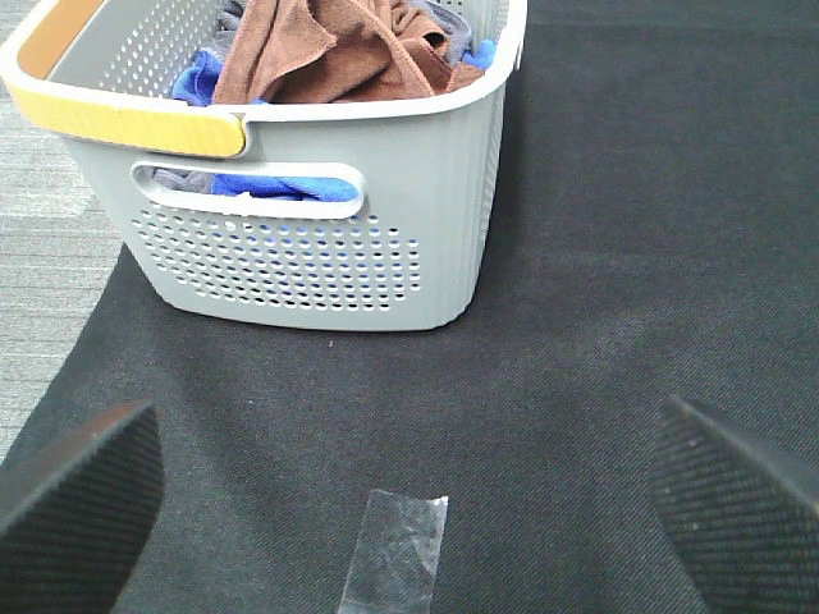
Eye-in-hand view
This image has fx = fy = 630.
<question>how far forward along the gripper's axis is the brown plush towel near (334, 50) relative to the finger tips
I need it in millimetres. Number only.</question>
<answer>381</answer>
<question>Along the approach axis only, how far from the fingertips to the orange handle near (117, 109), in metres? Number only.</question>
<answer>0.201</answer>
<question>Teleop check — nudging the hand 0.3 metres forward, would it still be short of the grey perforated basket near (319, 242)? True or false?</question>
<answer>false</answer>
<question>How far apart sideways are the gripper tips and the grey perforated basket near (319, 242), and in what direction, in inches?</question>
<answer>1.8 to the left</answer>
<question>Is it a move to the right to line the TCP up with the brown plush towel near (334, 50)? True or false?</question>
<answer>false</answer>
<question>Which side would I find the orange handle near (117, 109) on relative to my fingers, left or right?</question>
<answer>left</answer>
